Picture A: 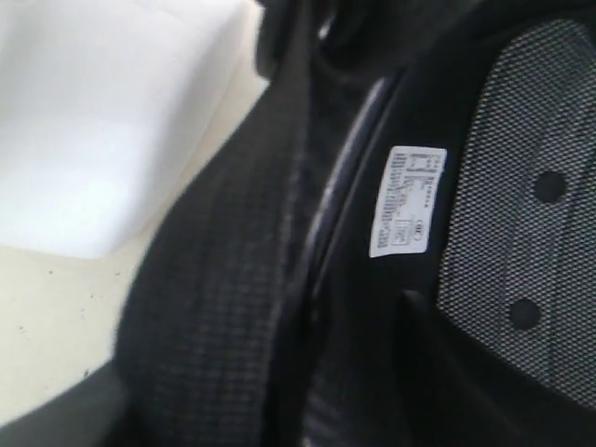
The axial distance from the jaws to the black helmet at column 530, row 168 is 7 cm.
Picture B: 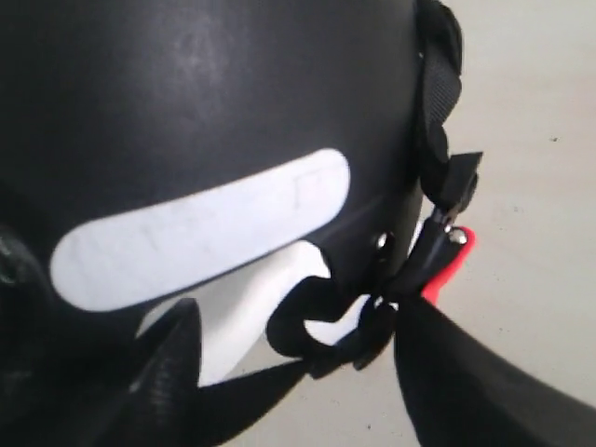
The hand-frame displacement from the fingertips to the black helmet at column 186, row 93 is 2 cm left, 6 cm up and 2 cm back.
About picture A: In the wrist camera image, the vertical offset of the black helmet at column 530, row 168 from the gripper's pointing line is 2 cm up.
